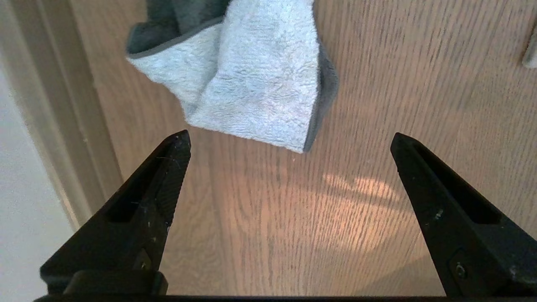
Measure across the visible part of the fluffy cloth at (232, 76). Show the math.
Real size ≈ 15.9 cm
Endpoints: (147, 76), (336, 76)
Apparent size = 336 − 147 = 189 px
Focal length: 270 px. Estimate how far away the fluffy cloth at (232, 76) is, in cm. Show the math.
Distance from the camera = focal length × real size ÷ apparent size = 270 × 15.9 ÷ 189 = 22.7 cm
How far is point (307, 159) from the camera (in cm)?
29.1
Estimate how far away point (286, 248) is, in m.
0.36
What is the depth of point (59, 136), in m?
0.25
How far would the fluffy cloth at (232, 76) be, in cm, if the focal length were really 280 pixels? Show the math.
Distance from the camera = focal length × real size ÷ apparent size = 280 × 15.9 ÷ 189 = 23.6 cm
